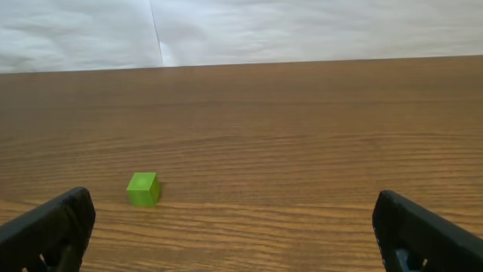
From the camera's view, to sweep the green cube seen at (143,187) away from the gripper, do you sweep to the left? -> yes
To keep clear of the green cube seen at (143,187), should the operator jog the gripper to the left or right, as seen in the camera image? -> right
